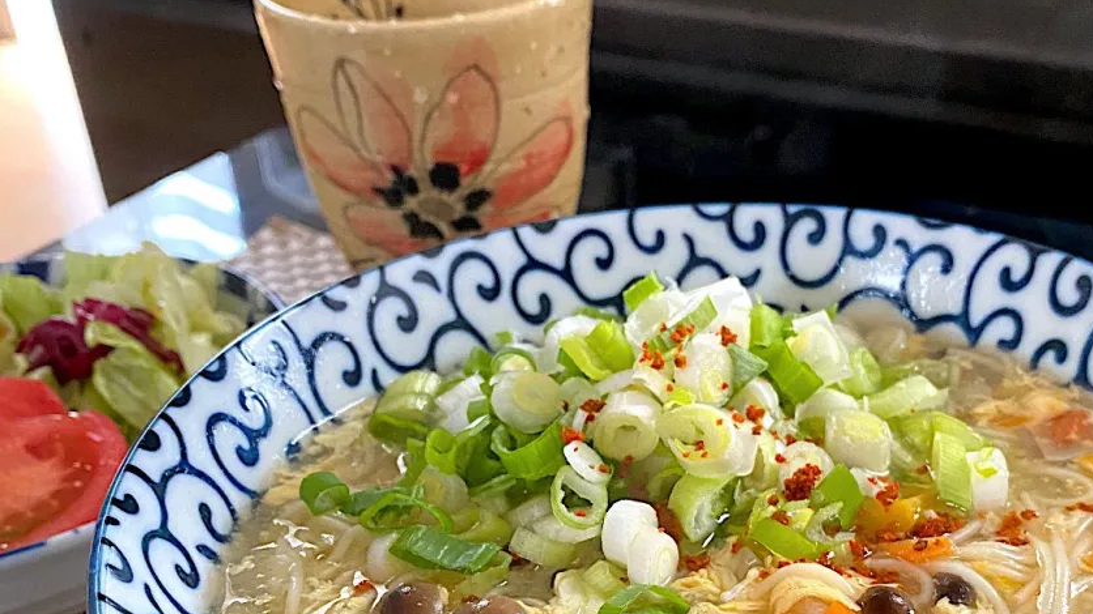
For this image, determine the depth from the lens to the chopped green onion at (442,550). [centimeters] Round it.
39 centimeters
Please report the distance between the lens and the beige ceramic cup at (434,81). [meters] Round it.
0.44 meters
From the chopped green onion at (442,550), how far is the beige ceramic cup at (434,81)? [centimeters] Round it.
11 centimeters
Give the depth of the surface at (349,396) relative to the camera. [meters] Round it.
0.43 meters
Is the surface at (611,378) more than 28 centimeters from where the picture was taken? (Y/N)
Y
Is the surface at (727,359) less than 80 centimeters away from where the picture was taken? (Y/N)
Y
